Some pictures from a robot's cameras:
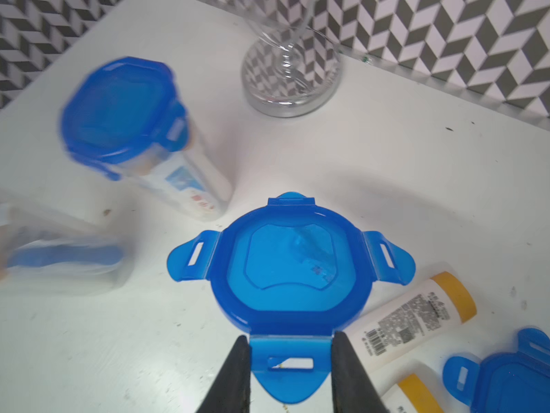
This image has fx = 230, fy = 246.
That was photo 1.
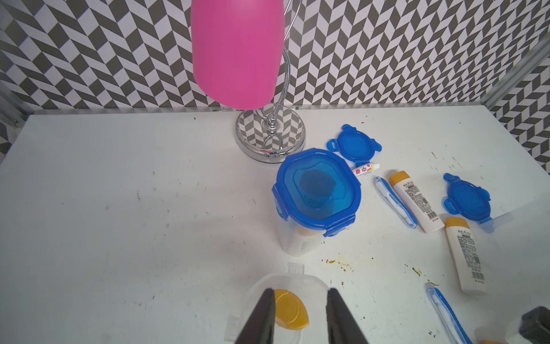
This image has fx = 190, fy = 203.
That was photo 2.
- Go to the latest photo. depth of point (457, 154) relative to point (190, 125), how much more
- Around 7.9 cm deeper.
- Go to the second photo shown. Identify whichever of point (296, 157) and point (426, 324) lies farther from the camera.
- Point (426, 324) is the more distant one.
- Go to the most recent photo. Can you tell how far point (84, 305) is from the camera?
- I'd say 23.5 cm.
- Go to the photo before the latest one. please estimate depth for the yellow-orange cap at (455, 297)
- Roughly 20.5 cm.
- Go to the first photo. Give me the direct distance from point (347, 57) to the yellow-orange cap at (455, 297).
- They're about 34.1 cm apart.
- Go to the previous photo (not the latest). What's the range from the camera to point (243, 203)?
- That's 29.1 cm.
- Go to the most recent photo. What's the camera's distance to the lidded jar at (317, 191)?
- It's roughly 19.5 cm from the lens.
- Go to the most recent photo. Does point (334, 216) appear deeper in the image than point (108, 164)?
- no
